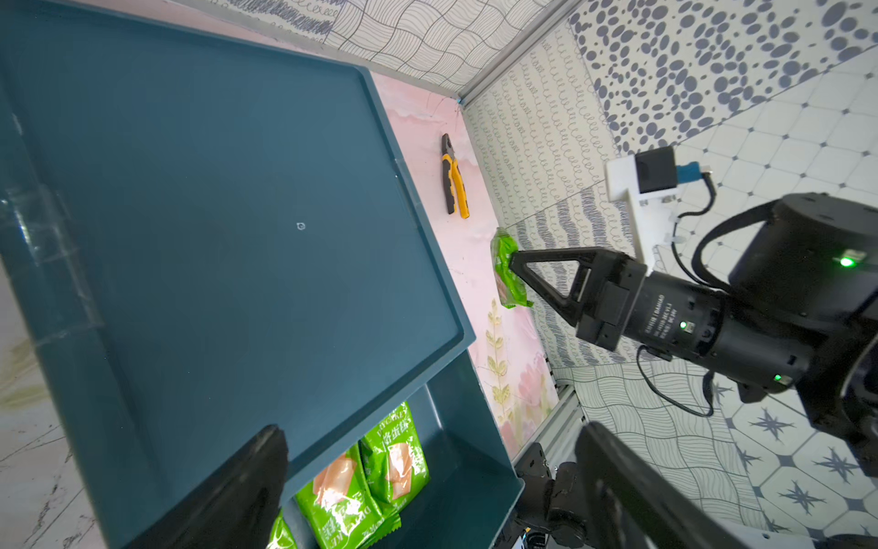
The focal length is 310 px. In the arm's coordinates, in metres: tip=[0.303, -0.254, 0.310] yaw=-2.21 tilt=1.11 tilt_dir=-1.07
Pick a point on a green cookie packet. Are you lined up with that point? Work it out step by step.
Green cookie packet: at (339, 508)
Where the gripper would land if lowered straight down: (340, 441)
Offset right in the image: about 0.029 m
Offset up in the image: about -0.033 m
Image right, in the arm's axes = (cos(yaw), sin(yaw)) = (cos(-2.21), sin(-2.21)) = (-0.597, -0.803)
Image up, in the arm's axes = (-sin(yaw), cos(yaw)) = (0.803, -0.597)
Move = offset right * image right + offset up * image up = 0.029 * (-0.597, -0.803) + (-0.033) * (0.803, -0.597) = (-0.044, -0.004) m
Target = tip + move = (0.303, -0.254) + (-0.044, -0.004) = (0.259, -0.258) m
Distance to move = sqrt((-0.044)^2 + (-0.004)^2) = 0.044 m
Lined up (within 0.02 m)? 0.044 >= 0.02, so no
